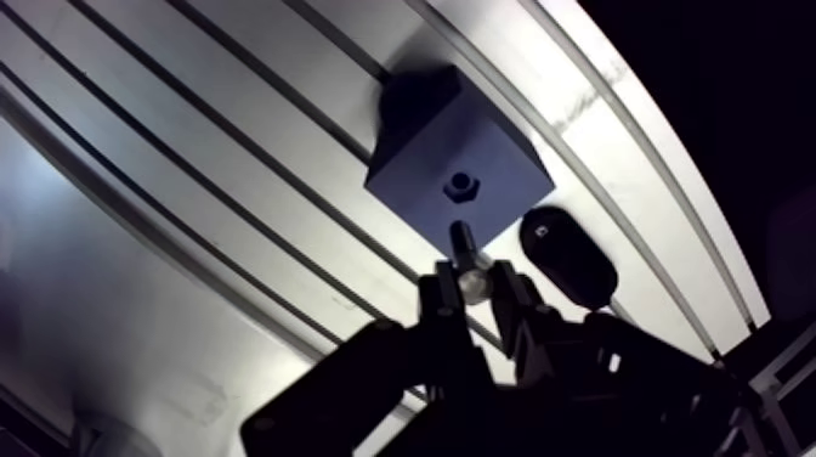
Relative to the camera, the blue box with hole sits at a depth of 24 cm.
